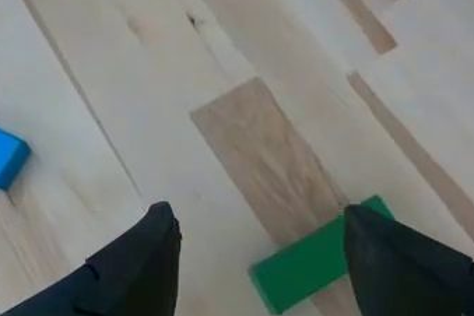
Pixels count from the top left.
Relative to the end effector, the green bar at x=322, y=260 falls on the right.
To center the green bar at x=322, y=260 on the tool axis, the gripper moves 37 millimeters to the right and 64 millimeters down.
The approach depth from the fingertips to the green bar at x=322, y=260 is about 83 millimeters.
